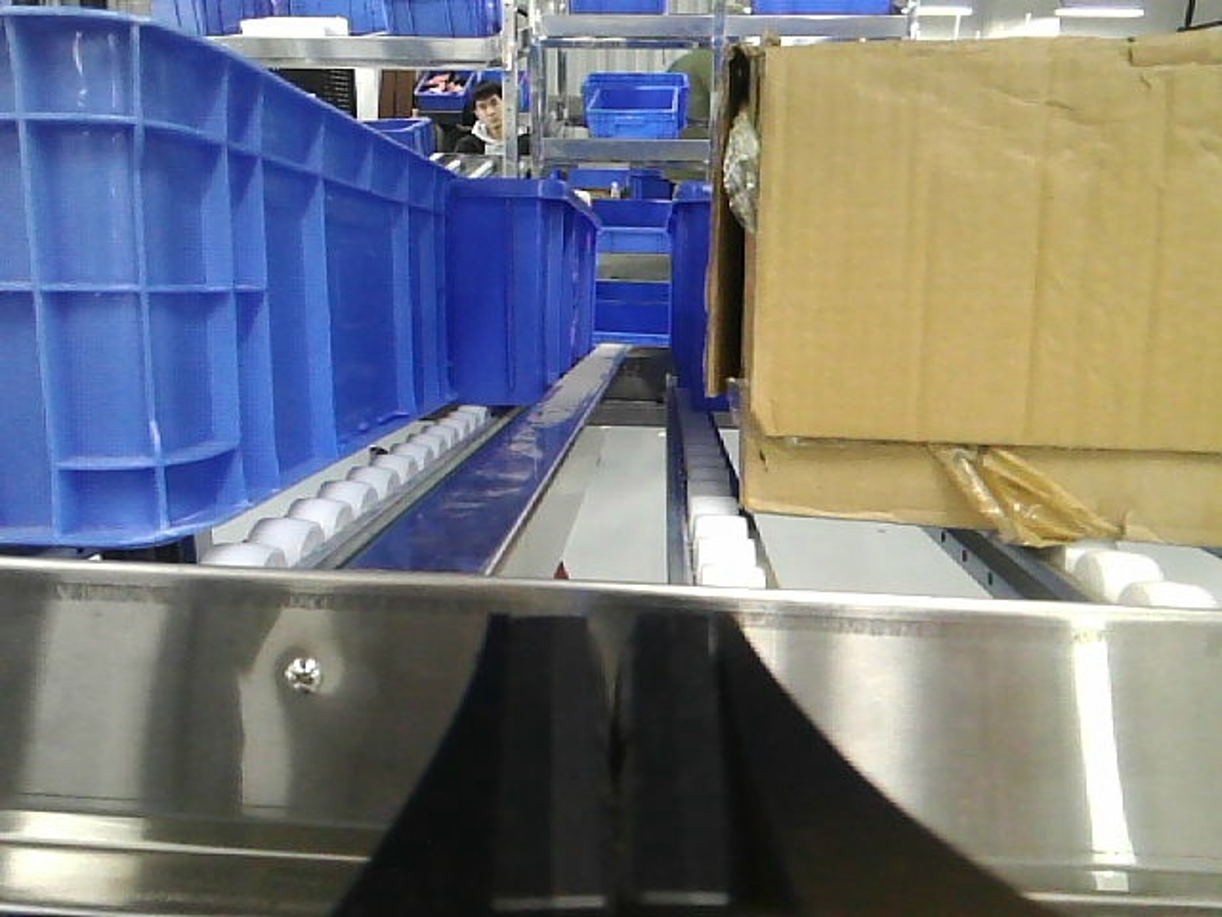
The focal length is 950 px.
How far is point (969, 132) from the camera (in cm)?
36.5
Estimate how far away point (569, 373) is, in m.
0.844
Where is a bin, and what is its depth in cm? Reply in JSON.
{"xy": [191, 270], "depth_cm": 32.8}
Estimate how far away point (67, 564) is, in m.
0.231
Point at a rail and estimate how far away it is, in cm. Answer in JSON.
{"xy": [611, 597], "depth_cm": 24.5}
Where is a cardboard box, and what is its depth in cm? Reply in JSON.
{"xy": [974, 251], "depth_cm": 37.1}
